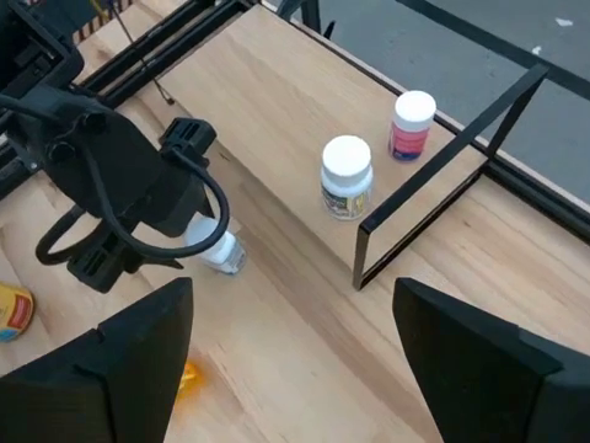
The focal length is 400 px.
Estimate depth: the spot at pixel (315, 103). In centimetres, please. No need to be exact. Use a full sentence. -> The spot at pixel (315, 103) is at a depth of 52 cm.
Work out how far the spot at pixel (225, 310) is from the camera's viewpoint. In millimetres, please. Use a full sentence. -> The estimated depth of the spot at pixel (225, 310) from the camera is 467 mm.
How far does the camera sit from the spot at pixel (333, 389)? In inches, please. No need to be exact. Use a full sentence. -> From the viewpoint of this photo, the spot at pixel (333, 389) is 17 in away.
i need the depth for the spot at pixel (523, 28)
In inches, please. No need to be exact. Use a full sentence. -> The camera is separated from the spot at pixel (523, 28) by 65 in.
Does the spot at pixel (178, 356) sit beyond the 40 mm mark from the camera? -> Yes.
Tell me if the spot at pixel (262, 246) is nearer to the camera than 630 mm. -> Yes.
